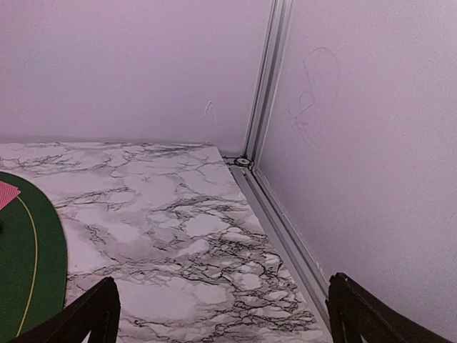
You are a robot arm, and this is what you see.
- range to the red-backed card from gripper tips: 0.37 m
